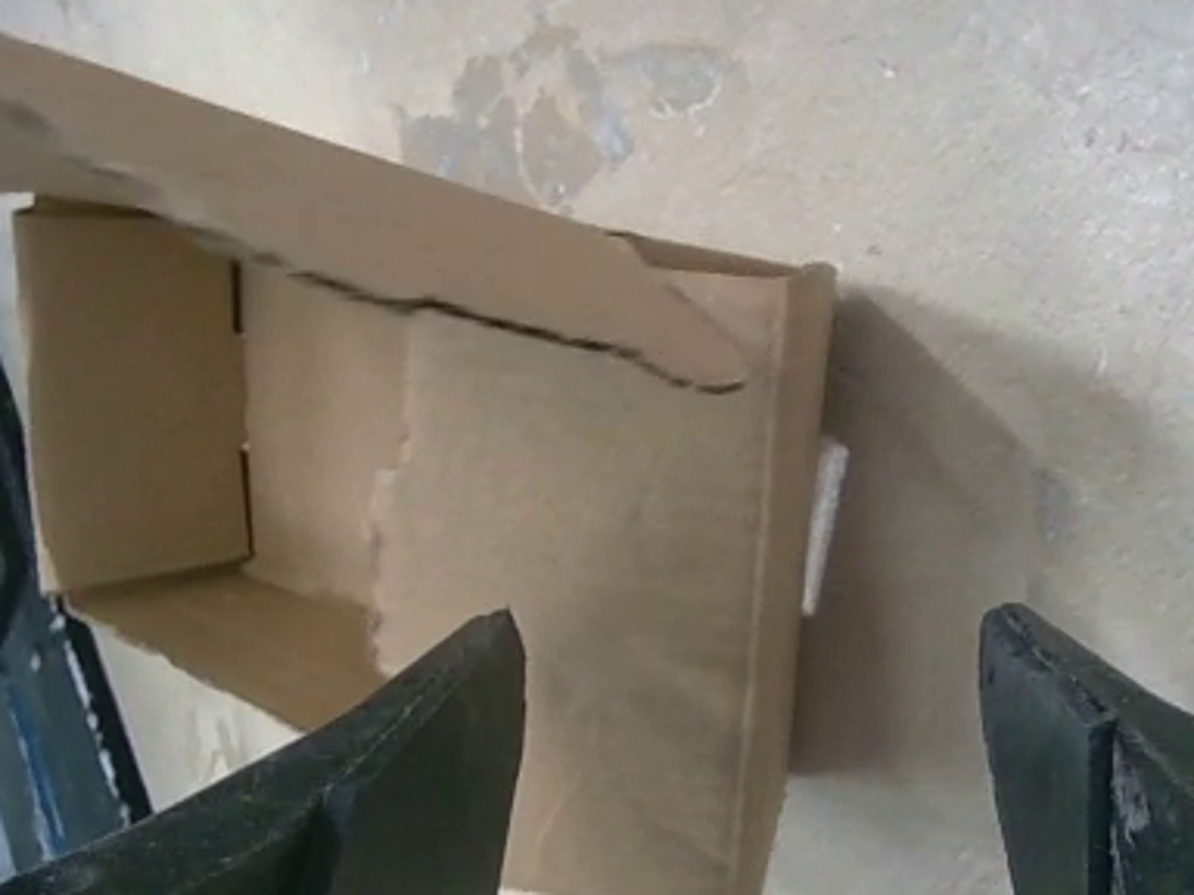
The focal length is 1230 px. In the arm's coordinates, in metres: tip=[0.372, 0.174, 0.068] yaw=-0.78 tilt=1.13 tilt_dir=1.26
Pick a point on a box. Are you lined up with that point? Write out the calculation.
Box: at (356, 402)
Spot straight below the gripper: (993, 607)
Offset right in the image: about -0.161 m
Offset up in the image: about 0.045 m
Image right, in the arm's axes = (cos(yaw), sin(yaw)) = (cos(-0.78), sin(-0.78)) = (0.711, -0.703)
Image up, in the arm's axes = (-sin(yaw), cos(yaw)) = (0.703, 0.711)
Move = offset right * image right + offset up * image up = -0.161 * (0.711, -0.703) + 0.045 * (0.703, 0.711) = (-0.083, 0.145) m
New position = tip + move = (0.372, 0.174) + (-0.083, 0.145) = (0.289, 0.319) m
Distance to move = sqrt((-0.083)^2 + 0.145^2) = 0.167 m
Lined up (within 0.02 m)? 0.167 >= 0.02, so no
